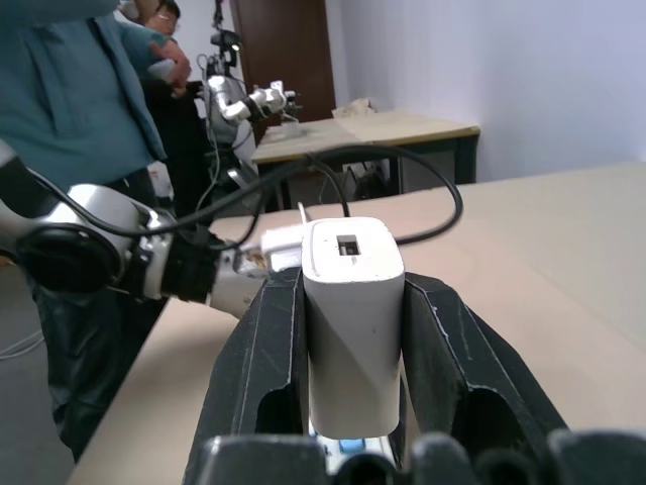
how far away is the spot at pixel (180, 298) from the camera in this shot
[A] 143 cm [B] 33 cm [C] 68 cm
B

Guess how far the spot at pixel (432, 306) is from the lens.
[A] 8 cm [B] 4 cm
A

i need the depth for the spot at pixel (251, 377)
[A] 12 cm [B] 3 cm [C] 6 cm [D] 23 cm
C

From this vantage point, how far off is the spot at pixel (490, 392)?
[A] 6 cm [B] 12 cm
A

Straight-line distance, the spot at pixel (251, 377) to the spot at pixel (102, 218)?
[A] 28 cm [B] 59 cm [C] 13 cm
A

